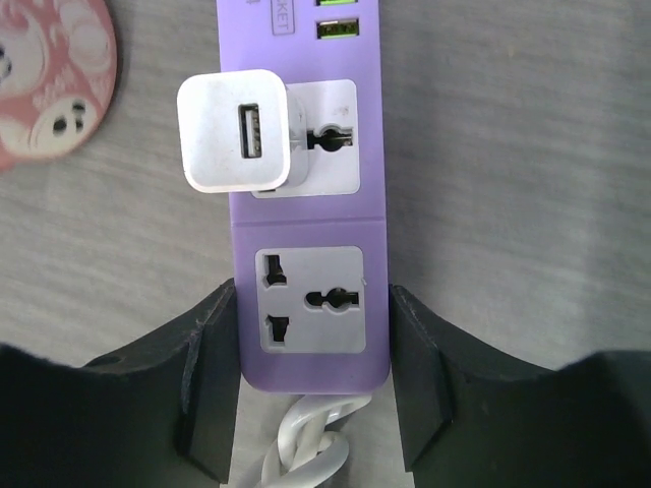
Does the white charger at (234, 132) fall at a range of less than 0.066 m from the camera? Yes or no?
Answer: No
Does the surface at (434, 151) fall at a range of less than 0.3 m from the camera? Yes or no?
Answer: Yes
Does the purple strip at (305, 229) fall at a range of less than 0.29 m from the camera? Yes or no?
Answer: Yes
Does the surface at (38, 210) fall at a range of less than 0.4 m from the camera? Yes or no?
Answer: Yes
